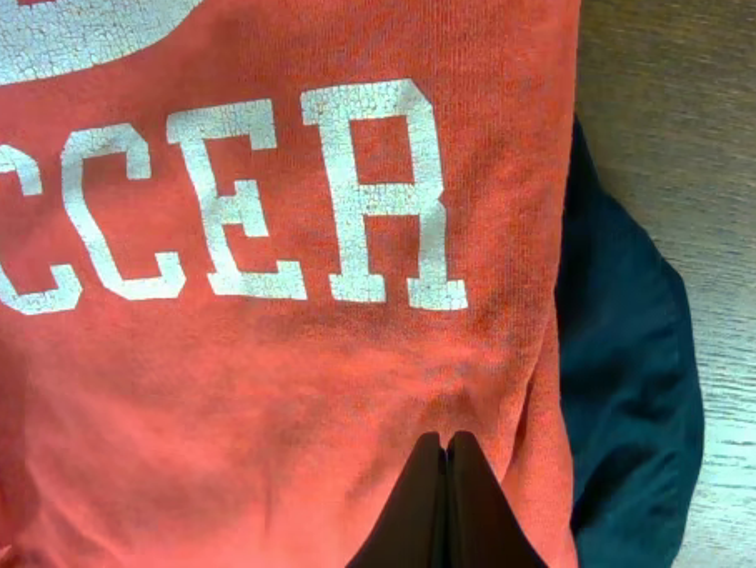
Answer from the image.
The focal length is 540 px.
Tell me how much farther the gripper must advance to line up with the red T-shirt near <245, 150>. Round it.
6 centimeters
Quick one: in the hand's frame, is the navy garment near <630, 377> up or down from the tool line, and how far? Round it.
down 3 centimeters
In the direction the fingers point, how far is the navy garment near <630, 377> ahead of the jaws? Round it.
7 centimeters
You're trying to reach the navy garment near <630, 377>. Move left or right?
right
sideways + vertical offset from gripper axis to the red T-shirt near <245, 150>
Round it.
left 5 centimeters, up 4 centimeters
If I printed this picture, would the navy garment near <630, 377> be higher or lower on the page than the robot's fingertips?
higher
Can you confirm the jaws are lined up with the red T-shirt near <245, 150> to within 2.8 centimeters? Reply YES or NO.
NO
